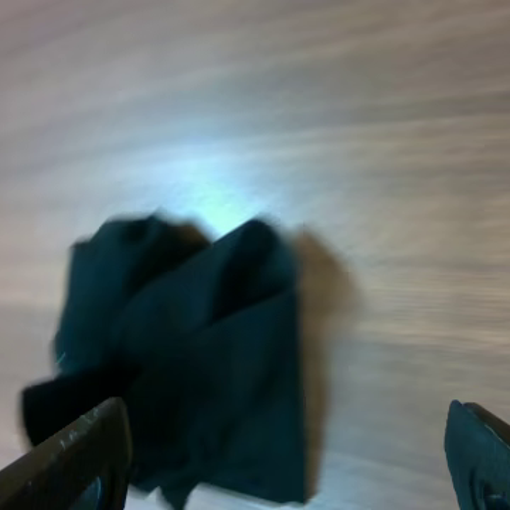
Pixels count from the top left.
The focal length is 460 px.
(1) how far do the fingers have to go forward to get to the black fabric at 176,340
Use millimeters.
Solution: 190mm
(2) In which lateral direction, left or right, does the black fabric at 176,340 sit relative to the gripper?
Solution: left
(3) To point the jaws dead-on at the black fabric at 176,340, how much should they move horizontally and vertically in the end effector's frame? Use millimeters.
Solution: left: 85mm; down: 114mm
